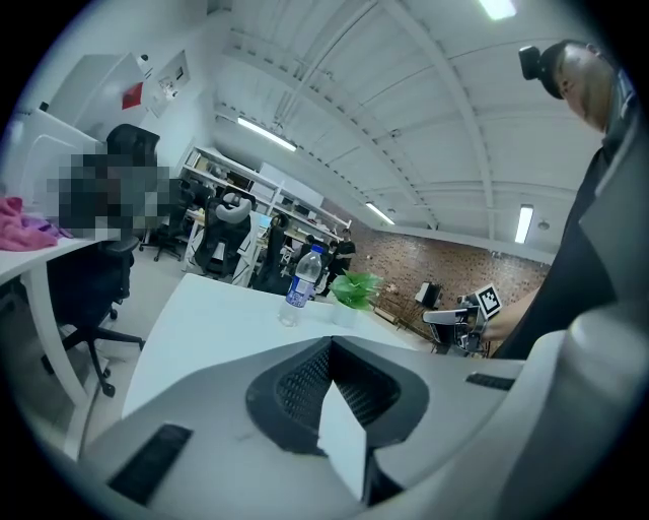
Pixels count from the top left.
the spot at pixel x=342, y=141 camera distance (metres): 2.41
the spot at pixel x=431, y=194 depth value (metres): 2.73
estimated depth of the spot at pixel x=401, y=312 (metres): 3.75
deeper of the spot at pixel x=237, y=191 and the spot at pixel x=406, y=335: spot at pixel x=406, y=335
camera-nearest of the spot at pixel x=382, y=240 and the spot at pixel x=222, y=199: spot at pixel x=222, y=199
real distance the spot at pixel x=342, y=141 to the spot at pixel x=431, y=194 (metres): 2.10
